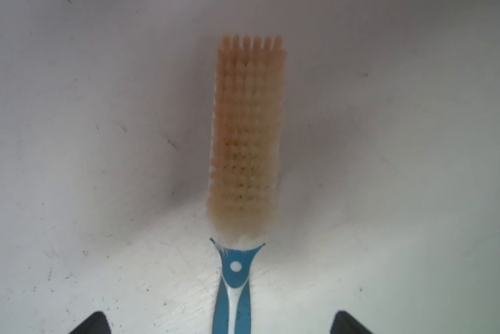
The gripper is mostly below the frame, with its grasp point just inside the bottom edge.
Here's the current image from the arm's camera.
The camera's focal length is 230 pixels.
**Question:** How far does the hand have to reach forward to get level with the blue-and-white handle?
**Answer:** approx. 1.1 inches

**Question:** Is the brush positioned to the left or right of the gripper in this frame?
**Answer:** right

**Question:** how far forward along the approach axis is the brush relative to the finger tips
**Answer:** approx. 1.6 inches

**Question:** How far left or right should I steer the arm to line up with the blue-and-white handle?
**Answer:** 0.3 inches to the right

